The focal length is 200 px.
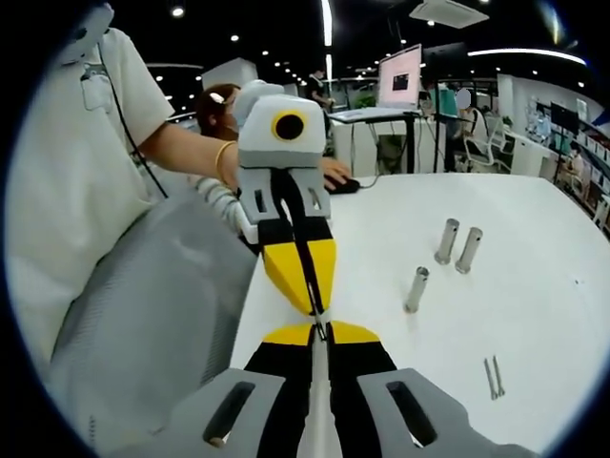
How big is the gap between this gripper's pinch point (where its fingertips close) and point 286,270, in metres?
0.05

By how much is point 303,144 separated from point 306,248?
8.7cm

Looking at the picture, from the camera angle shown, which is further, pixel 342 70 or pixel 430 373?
pixel 342 70

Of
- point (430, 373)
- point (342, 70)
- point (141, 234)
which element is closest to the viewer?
point (430, 373)

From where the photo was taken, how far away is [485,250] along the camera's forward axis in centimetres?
24.1

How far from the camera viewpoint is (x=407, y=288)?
0.23m

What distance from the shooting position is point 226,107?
0.48 m

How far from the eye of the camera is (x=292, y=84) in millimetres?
4321

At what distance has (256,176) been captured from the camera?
16.0 centimetres

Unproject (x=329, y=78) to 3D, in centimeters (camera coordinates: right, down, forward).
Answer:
(38.9, -407.5, 418.4)

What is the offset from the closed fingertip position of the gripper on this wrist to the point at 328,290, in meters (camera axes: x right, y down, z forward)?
(0.004, -0.028, -0.009)

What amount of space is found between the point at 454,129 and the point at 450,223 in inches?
82.95

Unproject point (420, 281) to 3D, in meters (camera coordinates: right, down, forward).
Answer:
(0.099, 0.046, 0.167)

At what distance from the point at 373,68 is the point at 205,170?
586.8 centimetres

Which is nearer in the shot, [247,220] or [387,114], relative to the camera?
[247,220]

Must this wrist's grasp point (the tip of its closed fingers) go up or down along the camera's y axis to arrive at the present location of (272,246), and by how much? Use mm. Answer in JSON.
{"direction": "up", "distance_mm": 53}

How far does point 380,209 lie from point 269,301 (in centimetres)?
27.0

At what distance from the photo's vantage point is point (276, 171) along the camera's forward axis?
171mm

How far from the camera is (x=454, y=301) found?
0.634 feet

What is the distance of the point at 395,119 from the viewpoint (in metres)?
0.52

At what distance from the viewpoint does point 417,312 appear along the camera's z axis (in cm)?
19.6

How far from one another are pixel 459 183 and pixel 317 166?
47.3 centimetres

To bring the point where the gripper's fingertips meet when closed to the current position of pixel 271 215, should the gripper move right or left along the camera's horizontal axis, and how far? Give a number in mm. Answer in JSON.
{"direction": "left", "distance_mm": 35}

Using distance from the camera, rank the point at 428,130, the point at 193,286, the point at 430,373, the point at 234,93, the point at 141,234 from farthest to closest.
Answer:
1. the point at 428,130
2. the point at 234,93
3. the point at 193,286
4. the point at 141,234
5. the point at 430,373

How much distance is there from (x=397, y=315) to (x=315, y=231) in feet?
0.47

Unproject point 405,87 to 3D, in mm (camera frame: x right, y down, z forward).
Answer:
(303, -485, 491)

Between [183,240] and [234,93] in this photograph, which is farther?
[234,93]
